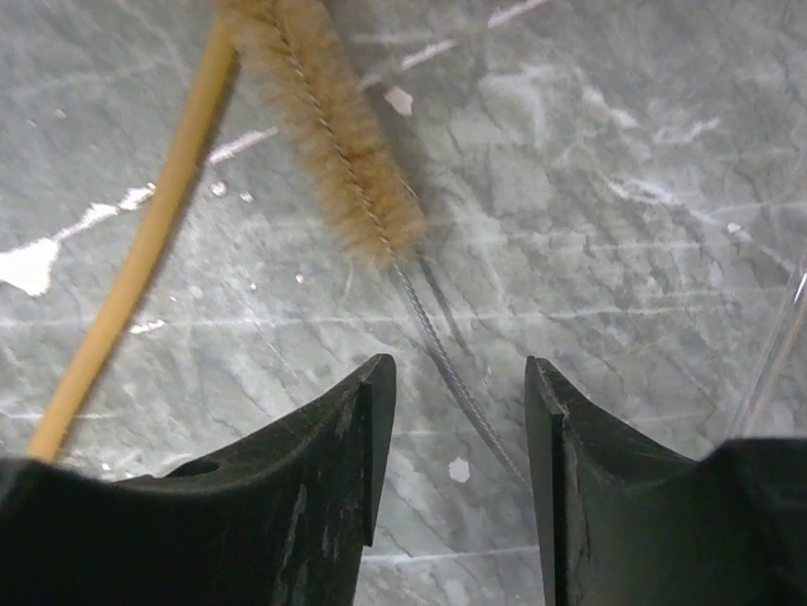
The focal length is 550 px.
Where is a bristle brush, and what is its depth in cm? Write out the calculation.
Location: (286, 41)
Edges: (350, 253), (423, 217)
Size in the image = √((423 - 350)² + (253 - 217)²) = 81 px
True size ≈ 2.3 cm
Depth = focal length · true size / size in the image = 550 · 2.3 / 81 = 15.6 cm
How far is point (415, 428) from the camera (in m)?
0.17
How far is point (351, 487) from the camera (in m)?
0.10
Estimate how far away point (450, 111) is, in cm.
16.1
